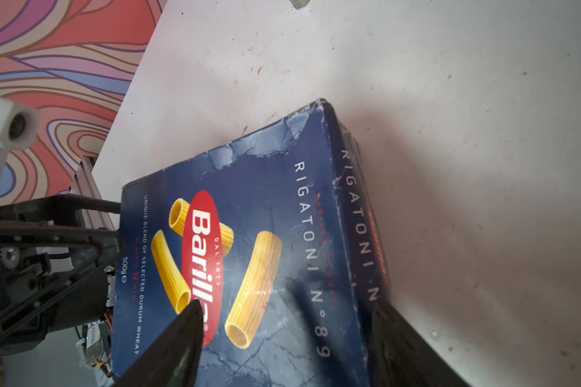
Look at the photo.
| the Rigatoni box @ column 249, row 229 left/right of gripper | Left |
| fingertip approach distance the Rigatoni box | 0.05 metres |
